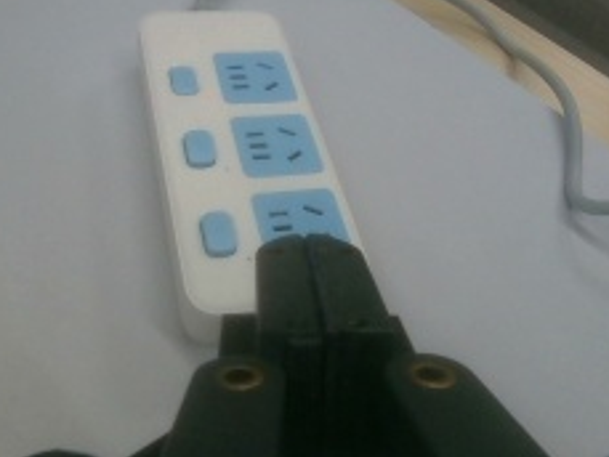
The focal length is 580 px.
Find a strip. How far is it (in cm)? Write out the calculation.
Position in the image: (235, 152)
Edge pixels: (161, 169), (324, 141)
Size in pixels = sqrt((324 - 161)^2 + (169 - 141)^2) = 165 px
Physical size ≈ 7.2 cm
Depth = focal length * physical size / size in pixels = 580 * 7.2 / 165 = 25.3 cm
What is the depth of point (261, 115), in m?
0.253
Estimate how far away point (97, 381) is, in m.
0.209
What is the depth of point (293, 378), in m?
0.084
